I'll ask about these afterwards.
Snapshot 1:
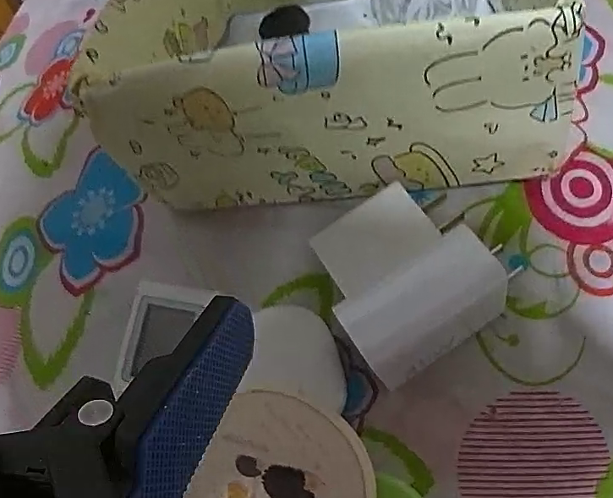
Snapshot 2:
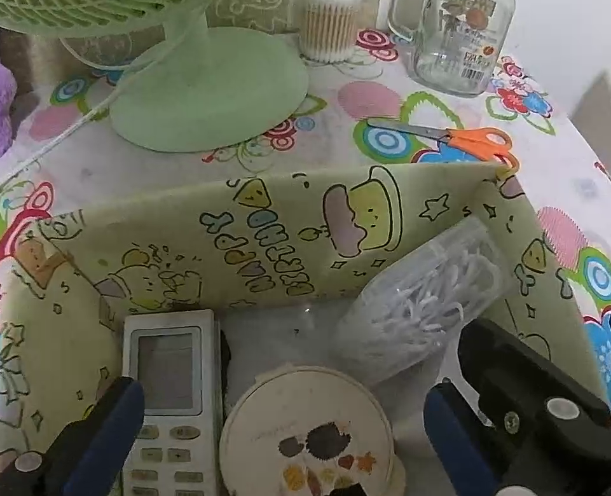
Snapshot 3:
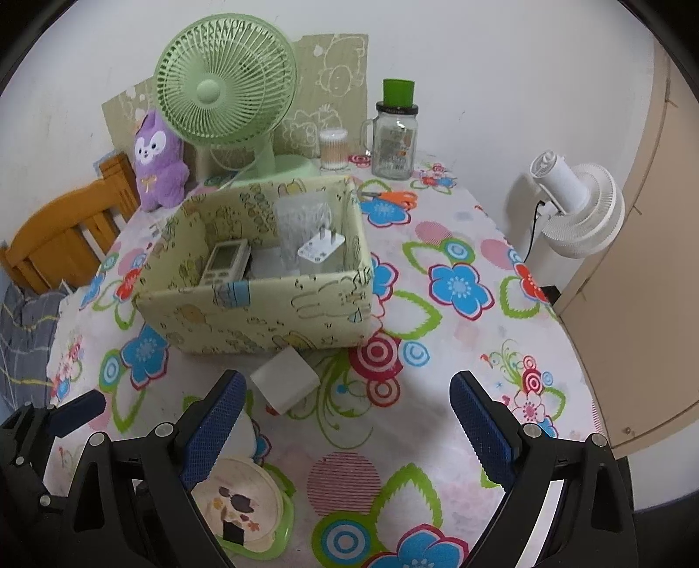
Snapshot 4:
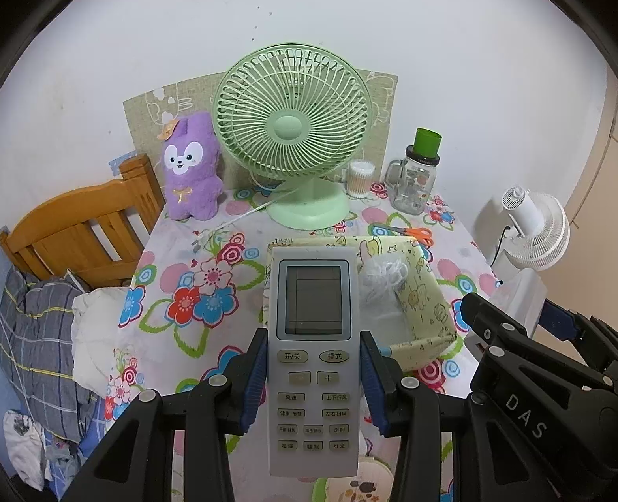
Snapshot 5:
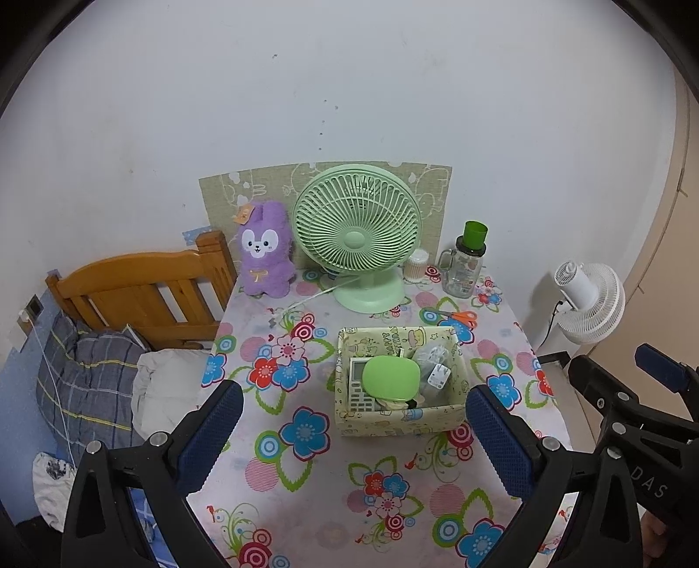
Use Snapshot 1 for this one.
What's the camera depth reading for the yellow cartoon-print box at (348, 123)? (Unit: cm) 18.7 cm
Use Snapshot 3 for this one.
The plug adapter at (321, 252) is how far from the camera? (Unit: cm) 24.1 cm
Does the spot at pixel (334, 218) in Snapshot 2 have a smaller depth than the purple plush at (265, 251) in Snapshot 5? yes
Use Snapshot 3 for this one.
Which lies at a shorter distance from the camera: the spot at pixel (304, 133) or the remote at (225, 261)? the remote at (225, 261)
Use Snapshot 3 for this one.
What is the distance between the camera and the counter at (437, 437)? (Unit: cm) 19.5 cm
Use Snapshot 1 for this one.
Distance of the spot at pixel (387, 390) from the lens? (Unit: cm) 20.3 cm
